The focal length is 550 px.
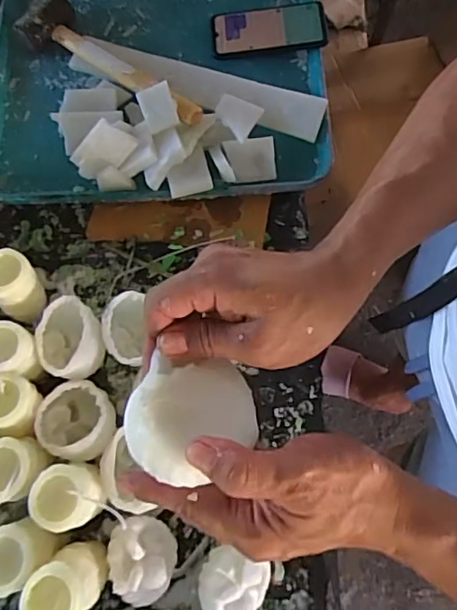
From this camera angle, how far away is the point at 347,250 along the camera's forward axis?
0.343 metres

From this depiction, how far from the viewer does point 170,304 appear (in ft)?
1.085

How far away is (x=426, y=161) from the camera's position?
352mm

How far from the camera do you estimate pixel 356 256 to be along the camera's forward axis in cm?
34.3

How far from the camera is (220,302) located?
1.070 ft

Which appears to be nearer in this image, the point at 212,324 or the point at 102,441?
the point at 212,324

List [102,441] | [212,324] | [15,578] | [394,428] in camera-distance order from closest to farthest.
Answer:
[212,324] < [15,578] < [102,441] < [394,428]

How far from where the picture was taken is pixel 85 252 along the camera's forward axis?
2.264 ft

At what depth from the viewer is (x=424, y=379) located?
22.26 inches

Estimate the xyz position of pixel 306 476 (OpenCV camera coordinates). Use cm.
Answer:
(4.1, 8.7, 30.8)

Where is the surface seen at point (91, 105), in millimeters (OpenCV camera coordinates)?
(-180, -265, 690)

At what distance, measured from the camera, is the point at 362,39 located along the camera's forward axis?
1.135 metres

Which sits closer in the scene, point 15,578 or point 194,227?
point 15,578

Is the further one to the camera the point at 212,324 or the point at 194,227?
the point at 194,227

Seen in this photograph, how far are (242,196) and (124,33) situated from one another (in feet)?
1.020

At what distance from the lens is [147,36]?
738 millimetres

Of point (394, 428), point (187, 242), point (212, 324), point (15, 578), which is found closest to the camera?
point (212, 324)

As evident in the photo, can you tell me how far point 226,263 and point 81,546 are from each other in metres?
0.384

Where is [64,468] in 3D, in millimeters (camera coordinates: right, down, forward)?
(-150, 144, 538)

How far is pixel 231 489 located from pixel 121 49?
621 mm

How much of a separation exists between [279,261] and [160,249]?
36.1 centimetres

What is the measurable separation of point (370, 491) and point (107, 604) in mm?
394

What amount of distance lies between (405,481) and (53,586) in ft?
1.089
